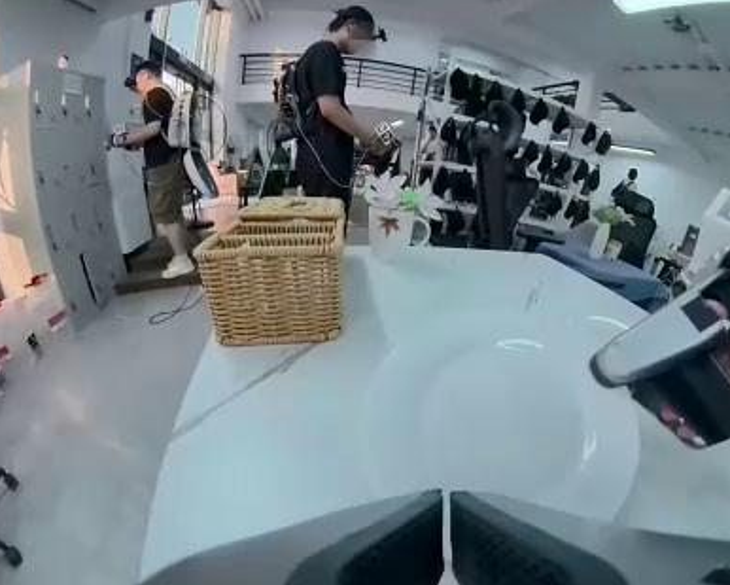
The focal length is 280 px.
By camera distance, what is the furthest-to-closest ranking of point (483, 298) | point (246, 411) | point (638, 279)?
point (638, 279) > point (483, 298) > point (246, 411)

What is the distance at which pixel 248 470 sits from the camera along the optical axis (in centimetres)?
15.6

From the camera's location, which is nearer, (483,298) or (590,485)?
(590,485)

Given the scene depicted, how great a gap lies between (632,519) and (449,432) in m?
0.141

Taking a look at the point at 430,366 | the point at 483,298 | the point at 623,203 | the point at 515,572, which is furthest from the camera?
the point at 623,203

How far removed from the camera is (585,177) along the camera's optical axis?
8.462 ft

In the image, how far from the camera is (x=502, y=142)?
72.9 cm

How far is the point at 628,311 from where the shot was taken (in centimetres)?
38.1

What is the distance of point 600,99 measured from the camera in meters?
2.575

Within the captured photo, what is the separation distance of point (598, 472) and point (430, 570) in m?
0.147

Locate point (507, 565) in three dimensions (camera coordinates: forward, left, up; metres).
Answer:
(0.048, -0.034, -0.073)

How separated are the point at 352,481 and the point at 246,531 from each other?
0.065 m

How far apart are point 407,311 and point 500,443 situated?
206mm

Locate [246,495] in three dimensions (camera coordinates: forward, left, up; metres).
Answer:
(0.140, 0.075, -0.111)

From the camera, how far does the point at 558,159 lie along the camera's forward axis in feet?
8.114

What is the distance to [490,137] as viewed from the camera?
28.82 inches

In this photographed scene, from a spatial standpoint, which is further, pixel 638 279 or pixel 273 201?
pixel 638 279

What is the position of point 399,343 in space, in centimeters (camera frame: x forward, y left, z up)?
(28.2, -3.4, -5.1)

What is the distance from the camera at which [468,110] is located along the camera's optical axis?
2.328 meters

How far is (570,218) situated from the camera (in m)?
2.784

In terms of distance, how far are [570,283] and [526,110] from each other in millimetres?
2769

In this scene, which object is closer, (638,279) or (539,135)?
(638,279)

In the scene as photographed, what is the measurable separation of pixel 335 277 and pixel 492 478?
207 millimetres
